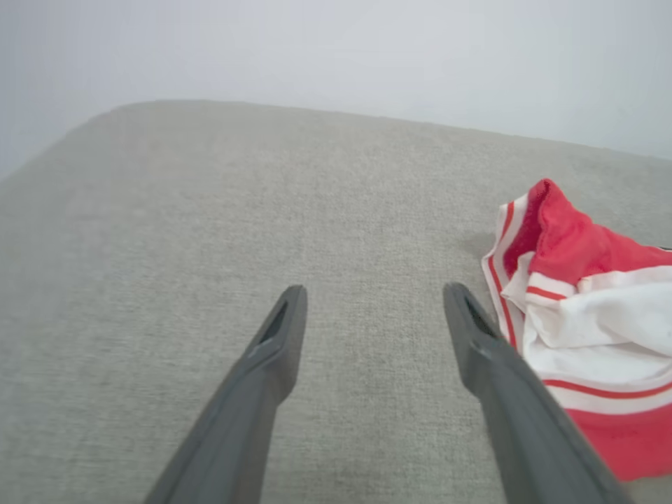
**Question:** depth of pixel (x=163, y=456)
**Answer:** 6.1 inches

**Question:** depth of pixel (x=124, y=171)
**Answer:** 12.2 inches

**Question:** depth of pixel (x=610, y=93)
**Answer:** 21.1 inches

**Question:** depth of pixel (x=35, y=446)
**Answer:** 6.3 inches

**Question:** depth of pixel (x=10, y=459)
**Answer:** 6.1 inches

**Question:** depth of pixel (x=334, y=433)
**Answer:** 6.3 inches

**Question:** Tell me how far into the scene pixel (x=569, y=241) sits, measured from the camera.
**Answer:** 6.9 inches

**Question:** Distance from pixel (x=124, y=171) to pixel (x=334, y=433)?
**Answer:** 10.9 inches

